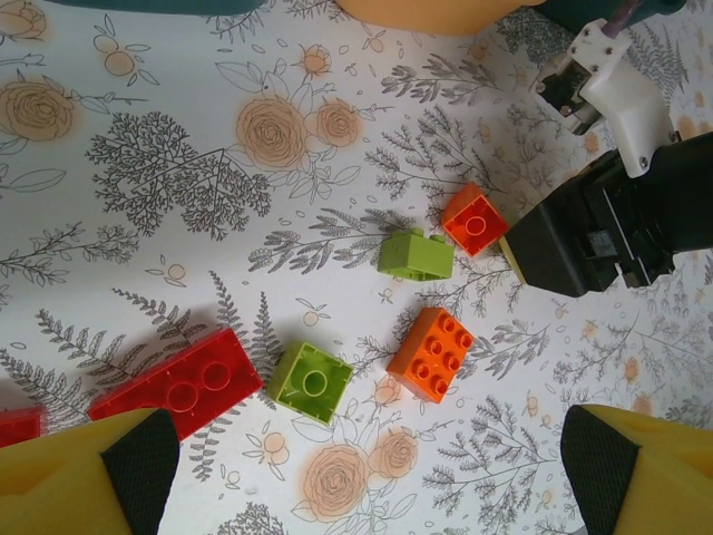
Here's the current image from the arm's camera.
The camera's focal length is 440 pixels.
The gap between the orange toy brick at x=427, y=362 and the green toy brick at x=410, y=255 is 1.7 centimetres.
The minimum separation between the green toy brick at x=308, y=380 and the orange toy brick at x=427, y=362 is 3.4 centimetres.
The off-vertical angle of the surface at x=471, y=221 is 48 deg.
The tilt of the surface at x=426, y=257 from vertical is 89 deg.
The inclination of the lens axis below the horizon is 61 deg.
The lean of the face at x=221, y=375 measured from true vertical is 82 deg.
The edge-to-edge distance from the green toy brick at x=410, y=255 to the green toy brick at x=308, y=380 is 5.8 centimetres.
